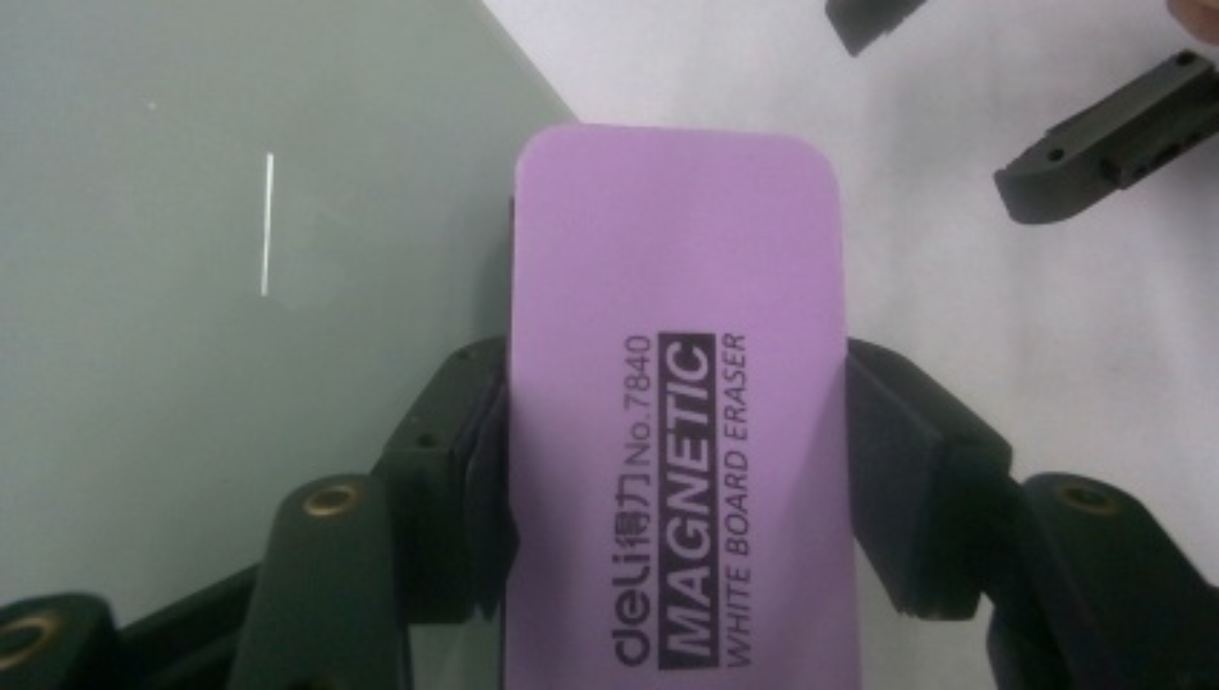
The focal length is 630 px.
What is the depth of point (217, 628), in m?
0.062
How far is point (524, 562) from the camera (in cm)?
7.6
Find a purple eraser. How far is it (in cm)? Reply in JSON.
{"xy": [682, 576], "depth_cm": 7.7}
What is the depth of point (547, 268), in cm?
8.1
